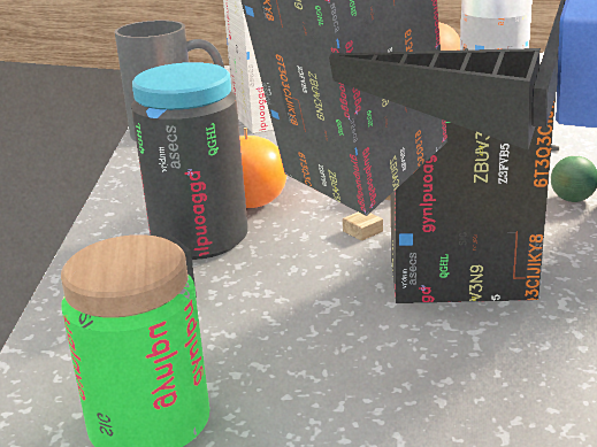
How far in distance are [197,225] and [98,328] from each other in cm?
23.0

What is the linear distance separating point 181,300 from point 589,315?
28.8 centimetres

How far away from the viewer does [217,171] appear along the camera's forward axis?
25.06 inches

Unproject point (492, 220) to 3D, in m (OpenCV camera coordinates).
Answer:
(0.129, -0.002, 0.562)

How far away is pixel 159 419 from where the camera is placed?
452mm

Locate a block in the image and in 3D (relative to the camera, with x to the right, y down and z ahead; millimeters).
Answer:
(362,225), at (51, 2, 676)

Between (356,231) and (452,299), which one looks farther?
(356,231)

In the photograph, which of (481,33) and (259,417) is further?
(481,33)

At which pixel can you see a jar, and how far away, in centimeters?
(191,155), 62.2 centimeters

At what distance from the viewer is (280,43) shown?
0.410 m

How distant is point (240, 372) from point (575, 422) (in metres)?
0.202

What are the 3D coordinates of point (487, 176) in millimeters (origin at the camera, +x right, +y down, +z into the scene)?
(123, -31, 547)

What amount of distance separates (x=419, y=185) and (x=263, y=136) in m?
0.374

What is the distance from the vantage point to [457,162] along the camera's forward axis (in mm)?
544

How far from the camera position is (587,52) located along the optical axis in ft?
1.115

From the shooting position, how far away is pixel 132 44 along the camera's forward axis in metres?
0.850

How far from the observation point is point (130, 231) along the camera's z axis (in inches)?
28.25

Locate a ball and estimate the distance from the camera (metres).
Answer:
(574,178), 0.699 metres

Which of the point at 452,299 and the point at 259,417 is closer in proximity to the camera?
the point at 259,417

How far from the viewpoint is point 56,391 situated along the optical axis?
52.8 cm
